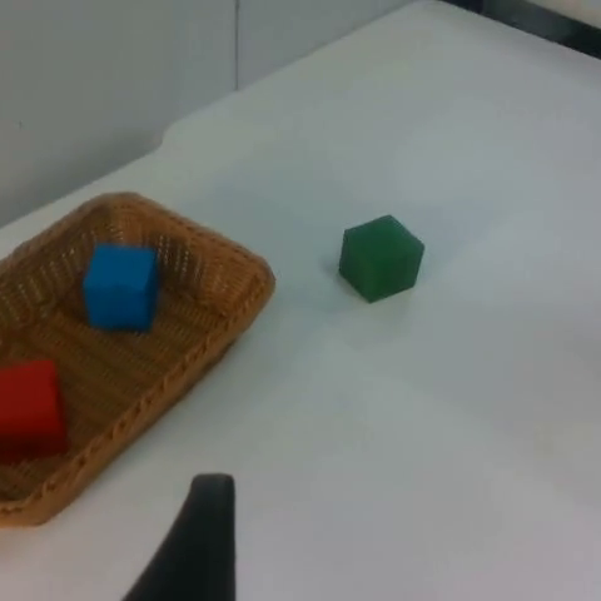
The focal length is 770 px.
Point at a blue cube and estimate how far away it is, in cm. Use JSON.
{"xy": [119, 284], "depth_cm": 59.3}
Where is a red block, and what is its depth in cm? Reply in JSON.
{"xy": [21, 418], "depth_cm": 50.8}
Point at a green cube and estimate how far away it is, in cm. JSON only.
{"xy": [381, 253], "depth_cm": 63.9}
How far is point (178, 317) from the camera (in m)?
0.640
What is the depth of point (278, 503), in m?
0.529
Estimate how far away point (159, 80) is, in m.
0.827
